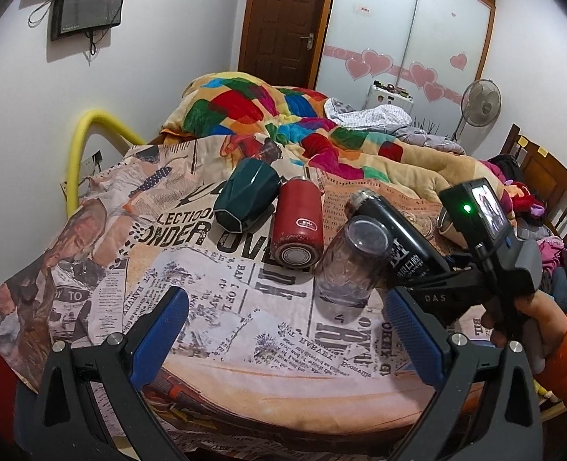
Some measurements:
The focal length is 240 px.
- the newspaper sheet seen at x=249, y=301 → the spot at pixel x=187, y=73 length: 80 in
- the newspaper sheet seen at x=249, y=301 range from camera: 10 in
- the spot at pixel x=357, y=198-to-spot at pixel x=396, y=87 depth gap: 49 in
- depth to the spot at pixel x=401, y=202: 21 in
- the spot at pixel x=357, y=198 / the spot at pixel x=409, y=121 distance: 39 in
- distance from camera to the spot at pixel x=312, y=118: 33 in
- the spot at pixel x=124, y=138 to the spot at pixel x=396, y=87 dist: 80 in
- the spot at pixel x=409, y=121 camera depth: 37 in
